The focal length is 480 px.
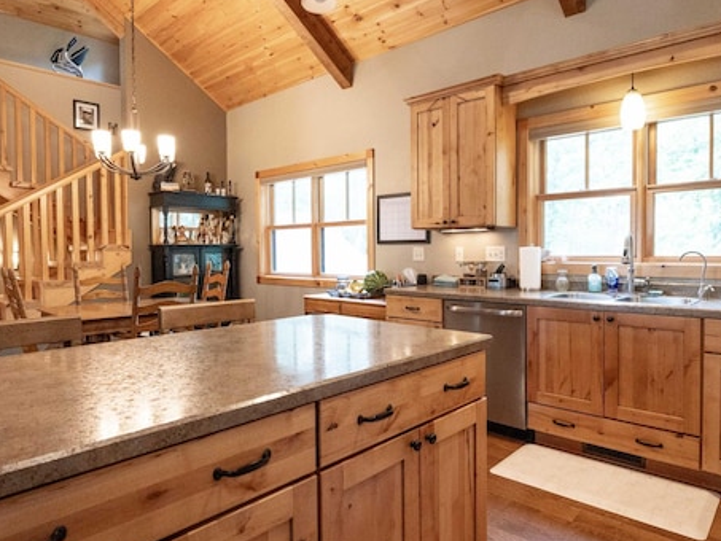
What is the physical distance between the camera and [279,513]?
1118 mm

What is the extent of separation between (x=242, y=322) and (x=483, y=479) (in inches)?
53.8

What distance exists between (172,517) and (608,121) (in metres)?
3.51

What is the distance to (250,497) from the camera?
1072mm

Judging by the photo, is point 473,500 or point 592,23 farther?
point 592,23

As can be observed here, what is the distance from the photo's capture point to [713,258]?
2.92m

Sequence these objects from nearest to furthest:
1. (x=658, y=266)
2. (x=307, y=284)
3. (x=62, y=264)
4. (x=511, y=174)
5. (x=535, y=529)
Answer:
(x=535, y=529) → (x=658, y=266) → (x=511, y=174) → (x=62, y=264) → (x=307, y=284)

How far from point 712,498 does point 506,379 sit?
1.22 meters

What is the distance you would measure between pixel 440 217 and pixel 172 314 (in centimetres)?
229

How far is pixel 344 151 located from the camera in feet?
16.3

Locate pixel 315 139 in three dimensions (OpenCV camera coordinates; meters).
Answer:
(-0.47, -1.44, 5.31)

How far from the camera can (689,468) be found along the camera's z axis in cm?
248

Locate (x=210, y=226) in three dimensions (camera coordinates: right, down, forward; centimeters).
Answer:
(-184, -55, 613)

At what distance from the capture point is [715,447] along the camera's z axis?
2358 mm

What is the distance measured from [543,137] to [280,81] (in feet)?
10.6

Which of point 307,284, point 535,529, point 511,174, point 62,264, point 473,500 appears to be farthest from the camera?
point 307,284

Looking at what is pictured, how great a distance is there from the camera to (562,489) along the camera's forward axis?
2.52 meters

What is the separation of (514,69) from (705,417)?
8.71 ft

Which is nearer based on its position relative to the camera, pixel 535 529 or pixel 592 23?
pixel 535 529

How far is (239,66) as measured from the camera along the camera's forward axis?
5654mm

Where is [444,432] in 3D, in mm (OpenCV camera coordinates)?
(275, 519, 1556)

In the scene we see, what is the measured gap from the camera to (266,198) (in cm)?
608

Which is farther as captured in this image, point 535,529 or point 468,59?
point 468,59
